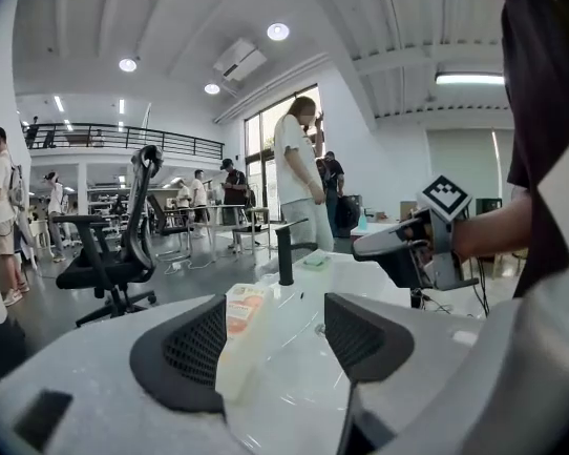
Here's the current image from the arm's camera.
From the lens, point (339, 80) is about 311 centimetres away.
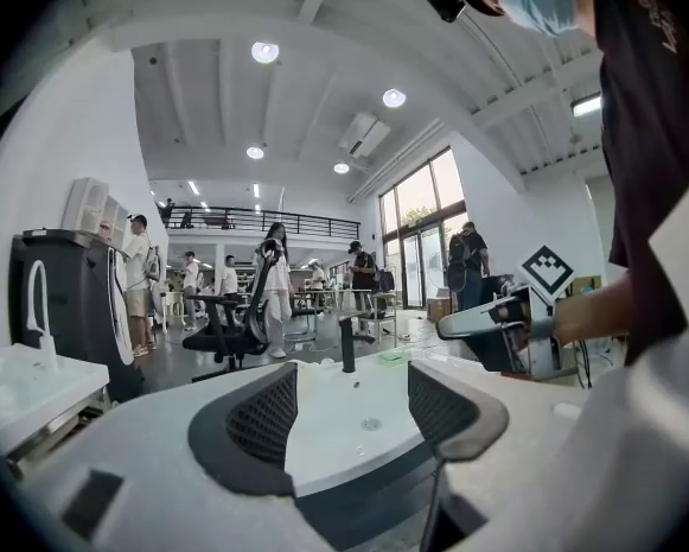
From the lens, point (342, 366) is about 59 centimetres away.
